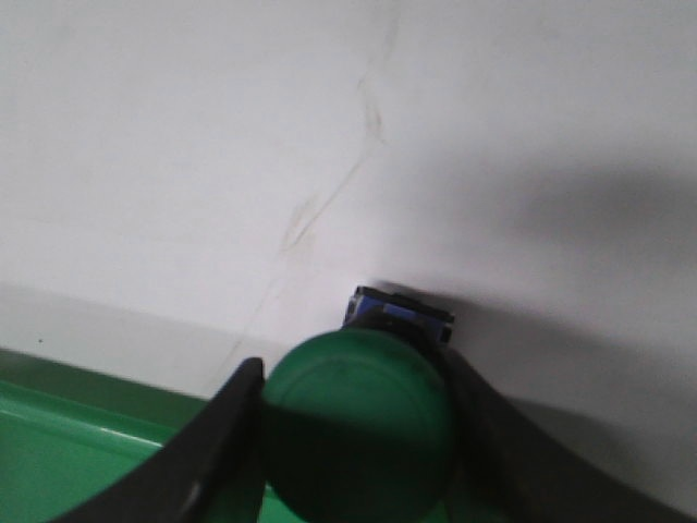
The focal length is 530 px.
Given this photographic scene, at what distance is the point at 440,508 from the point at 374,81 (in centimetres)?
13.0

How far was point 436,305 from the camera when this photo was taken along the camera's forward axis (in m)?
0.172

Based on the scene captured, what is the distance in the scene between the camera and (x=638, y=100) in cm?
15.9

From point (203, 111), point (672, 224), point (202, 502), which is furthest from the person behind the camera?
point (203, 111)

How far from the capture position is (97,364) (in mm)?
191

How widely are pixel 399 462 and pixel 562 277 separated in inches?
3.71

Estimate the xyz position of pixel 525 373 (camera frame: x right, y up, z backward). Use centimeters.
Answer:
(5.6, -3.9, -16.8)

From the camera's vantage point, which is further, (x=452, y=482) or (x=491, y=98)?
(x=491, y=98)

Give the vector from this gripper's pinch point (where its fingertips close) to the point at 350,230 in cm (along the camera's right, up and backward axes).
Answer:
(-0.1, 3.8, -5.9)

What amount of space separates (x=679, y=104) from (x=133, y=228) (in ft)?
0.584

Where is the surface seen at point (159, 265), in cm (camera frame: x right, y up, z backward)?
(-6.5, -0.6, -18.8)

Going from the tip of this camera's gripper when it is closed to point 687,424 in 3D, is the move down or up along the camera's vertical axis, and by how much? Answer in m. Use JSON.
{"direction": "down", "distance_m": 0.020}

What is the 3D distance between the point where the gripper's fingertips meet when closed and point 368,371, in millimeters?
22

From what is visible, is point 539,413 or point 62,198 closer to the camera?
point 539,413

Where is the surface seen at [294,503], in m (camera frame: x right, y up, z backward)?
(-0.009, -0.047, -0.100)

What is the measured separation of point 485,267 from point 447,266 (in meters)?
0.012

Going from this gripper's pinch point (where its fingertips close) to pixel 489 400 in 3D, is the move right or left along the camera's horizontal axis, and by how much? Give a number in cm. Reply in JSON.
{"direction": "right", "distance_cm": 2.1}

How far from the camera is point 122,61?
0.620ft

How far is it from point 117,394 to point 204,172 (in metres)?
0.083

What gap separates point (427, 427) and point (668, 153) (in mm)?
118

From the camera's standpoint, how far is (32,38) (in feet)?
0.640

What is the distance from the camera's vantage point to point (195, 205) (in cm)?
18.6

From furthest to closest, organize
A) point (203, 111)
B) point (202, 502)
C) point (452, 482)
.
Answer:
point (203, 111), point (452, 482), point (202, 502)

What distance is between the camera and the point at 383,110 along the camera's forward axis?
6.80 inches

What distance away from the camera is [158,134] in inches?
7.38

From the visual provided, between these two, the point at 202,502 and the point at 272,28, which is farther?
the point at 272,28

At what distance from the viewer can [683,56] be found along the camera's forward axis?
0.514 feet
